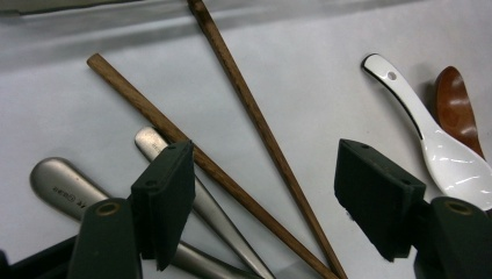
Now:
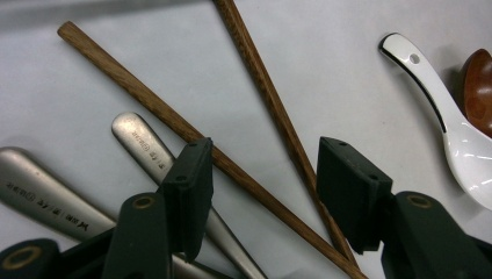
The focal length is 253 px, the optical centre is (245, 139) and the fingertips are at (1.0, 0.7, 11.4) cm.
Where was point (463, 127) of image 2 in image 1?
[438, 134]
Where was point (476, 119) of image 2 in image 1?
[450, 127]
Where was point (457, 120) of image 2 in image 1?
[432, 128]
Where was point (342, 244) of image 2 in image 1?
[328, 250]
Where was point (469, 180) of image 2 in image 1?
[445, 181]
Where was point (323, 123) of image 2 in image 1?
[313, 133]
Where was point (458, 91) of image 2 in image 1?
[432, 103]
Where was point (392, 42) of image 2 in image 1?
[372, 61]
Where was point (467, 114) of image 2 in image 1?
[441, 123]
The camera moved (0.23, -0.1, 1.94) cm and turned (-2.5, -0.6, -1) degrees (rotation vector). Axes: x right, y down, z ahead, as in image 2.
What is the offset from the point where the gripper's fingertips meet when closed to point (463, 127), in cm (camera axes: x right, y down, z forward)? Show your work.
In image 1: (438, 134)
Lens distortion: small
Without the rotation = (438, 134) rotated by (2.5, 0.6, 1) degrees = (443, 126)
Parallax in x = 443 - 463 = -20 px
Pixels from centre = 443 - 245 = 198 px
Depth = (focal length * move right - pixels from centre * move ahead) / parallax = (253 * 0.23 - 198 * 1.94) / (-20) = (58.19 - 384.12) / (-20) = -325.93 / (-20) = 16.3 cm
Right of the camera: about 14.2 cm
Down from the camera: about -0.8 cm
Offset = (right, down, depth) - fingertips = (14.2, -0.8, 16.3) - (1.0, 0.7, 11.4) = (13.2, -1.5, 4.9) cm
Between the fingers? no
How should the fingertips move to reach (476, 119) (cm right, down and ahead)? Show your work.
In image 1: (450, 127)
Lens distortion: small
Without the rotation = (450, 127) rotated by (2.5, 0.6, 1) degrees = (455, 119)
Parallax in x = 455 - 476 = -21 px
Pixels from centre = 455 - 245 = 210 px
Depth = (focal length * move right - pixels from centre * move ahead) / parallax = (253 * 0.23 - 210 * 1.94) / (-21) = (58.19 - 407.4) / (-21) = -349.21 / (-21) = 16.6 cm
Right of the camera: about 15.3 cm
Down from the camera: about -1.4 cm
Offset = (right, down, depth) - fingertips = (15.3, -1.4, 16.6) - (1.0, 0.7, 11.4) = (14.3, -2.1, 5.2) cm
Between the fingers? no
